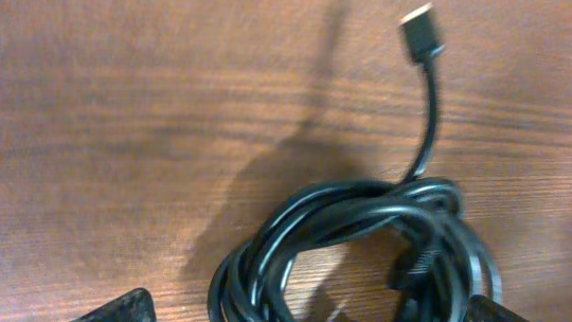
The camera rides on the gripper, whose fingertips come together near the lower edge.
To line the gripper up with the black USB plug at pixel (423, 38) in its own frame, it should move 0.048 m right and 0.065 m up.
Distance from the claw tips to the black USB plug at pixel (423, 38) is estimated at 0.124 m.
